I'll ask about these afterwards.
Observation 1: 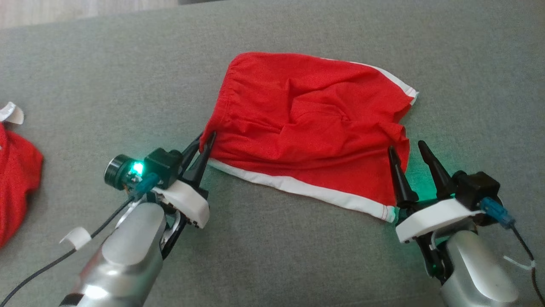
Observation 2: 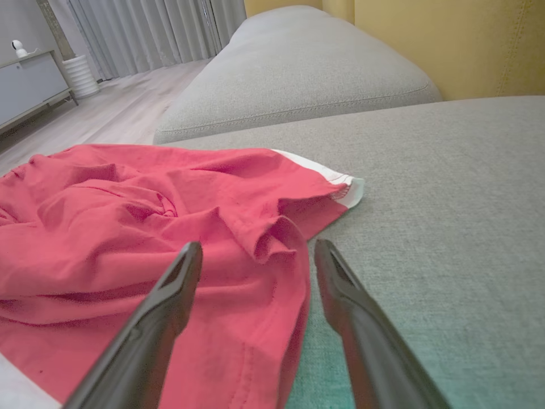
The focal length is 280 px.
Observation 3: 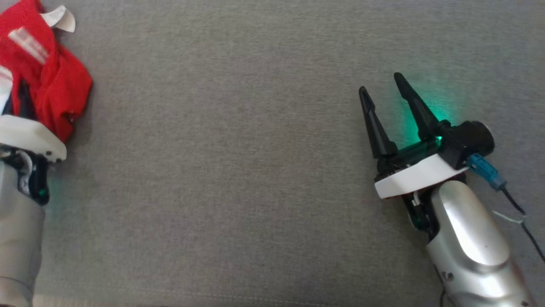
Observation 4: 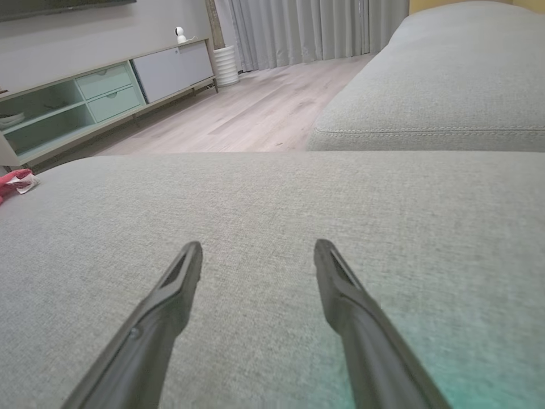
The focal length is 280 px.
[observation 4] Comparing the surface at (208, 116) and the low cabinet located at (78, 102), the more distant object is the surface at (208, 116).
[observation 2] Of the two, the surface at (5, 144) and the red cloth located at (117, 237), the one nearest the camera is the red cloth located at (117, 237).
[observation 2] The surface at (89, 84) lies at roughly 279.5 centimeters from the camera.
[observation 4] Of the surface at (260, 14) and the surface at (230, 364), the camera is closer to the surface at (230, 364).
